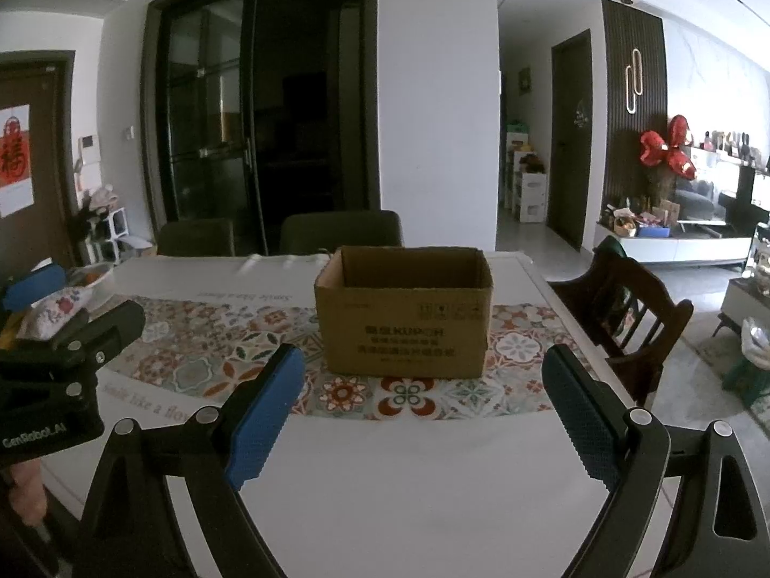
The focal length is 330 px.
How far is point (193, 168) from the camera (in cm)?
164.7
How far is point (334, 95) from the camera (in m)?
1.616
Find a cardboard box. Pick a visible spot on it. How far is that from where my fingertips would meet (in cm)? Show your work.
Where the fingertips would meet: pixel (427, 343), depth: about 12.9 cm
Cardboard box: pixel (403, 312), depth: about 41.3 cm
Ahead = object depth - fingertip depth = 41.3 - 12.9 = 28.4 cm
Right of the fingertips: about -2.7 cm
Down from the fingertips: about 4.0 cm
Distance = sqrt(ahead^2 + right^2 + down^2) = sqrt(28.4^2 + (-2.7)^2 + 4.0^2) = 28.8 cm
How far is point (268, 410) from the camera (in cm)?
8.4
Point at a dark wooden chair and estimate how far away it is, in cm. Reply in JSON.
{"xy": [626, 312], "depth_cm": 66.0}
